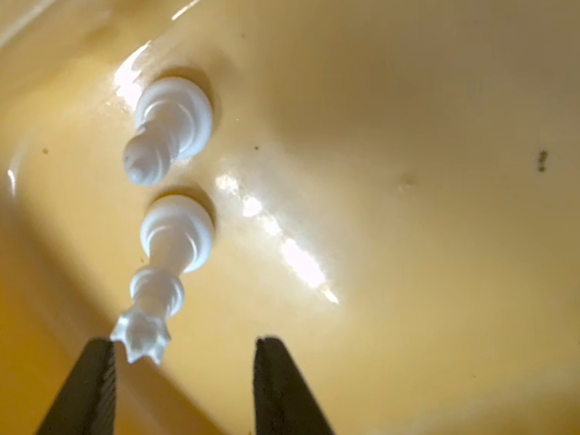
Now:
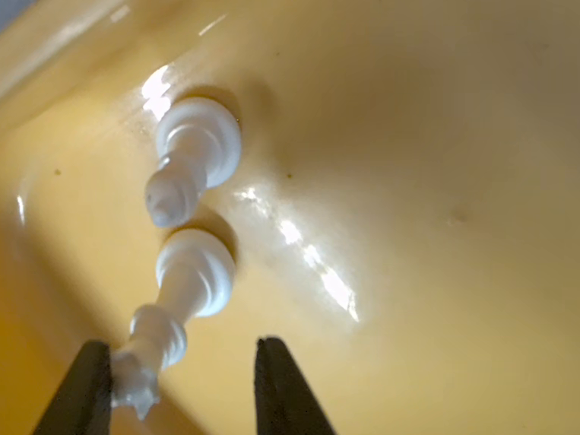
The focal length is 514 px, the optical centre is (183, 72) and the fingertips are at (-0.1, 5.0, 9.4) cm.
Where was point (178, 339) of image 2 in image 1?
[177, 293]
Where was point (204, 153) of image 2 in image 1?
[178, 125]
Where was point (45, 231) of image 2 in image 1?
[34, 207]
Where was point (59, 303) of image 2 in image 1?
[49, 276]
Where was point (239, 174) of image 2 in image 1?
[211, 146]
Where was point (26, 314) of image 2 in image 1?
[17, 286]
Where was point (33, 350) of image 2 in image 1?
[26, 323]
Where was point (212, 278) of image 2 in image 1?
[196, 237]
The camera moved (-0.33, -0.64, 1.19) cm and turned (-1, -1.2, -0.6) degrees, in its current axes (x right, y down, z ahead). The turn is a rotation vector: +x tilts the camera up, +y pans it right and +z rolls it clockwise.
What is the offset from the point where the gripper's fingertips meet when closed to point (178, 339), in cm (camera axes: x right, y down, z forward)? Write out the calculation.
Match in image 1: (177, 293)
Lens distortion: small
With the camera's turn undone = (177, 293) rotated by (1, 1.2, 0.6) degrees = (186, 282)
Parallax in y = 282 − 339 = -57 px
Pixels from centre = 282 − 72 = 210 px
Depth = (focal length × move down − pixels from centre × move ahead) ÷ parallax = (514 × (-0.64) − 210 × 1.19) ÷ (-57) = (-328.96 − 249.9) ÷ (-57) = -578.86 ÷ (-57) = 10.2 cm
Right of the camera ≈ -0.1 cm
Down from the camera ≈ 5.0 cm
Offset = (right, down, depth) − fingertips = (-0.1, 5.0, 10.2) − (-0.1, 5.0, 9.4) = (0.0, 0.0, 0.8) cm
Between the fingers? maybe
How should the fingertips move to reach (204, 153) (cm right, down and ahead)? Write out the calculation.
Match in image 1: (178, 125)
Lens distortion: small
With the camera's turn undone = (178, 125) rotated by (1, 1.2, 0.6) degrees = (188, 116)
Parallax in y = 116 − 153 = -37 px
Pixels from centre = 116 − 72 = 44 px
Depth = (focal length × move down − pixels from centre × move ahead) ÷ parallax = (514 × (-0.64) − 44 × 1.19) ÷ (-37) = (-328.96 − 52.36) ÷ (-37) = -381.32 ÷ (-37) = 10.3 cm
Right of the camera = (x − centre x) × depth ÷ focal length = (204 − 183) × 10.3 ÷ 514 = 0.4 cm
Down from the camera = (y − centre y) × depth ÷ focal length = (153 − 72) × 10.3 ÷ 514 = 1.6 cm
Offset = (right, down, depth) − fingertips = (0.4, 1.6, 10.3) − (-0.1, 5.0, 9.4) = (0.5, -3.4, 0.9) cm
Between the fingers? no
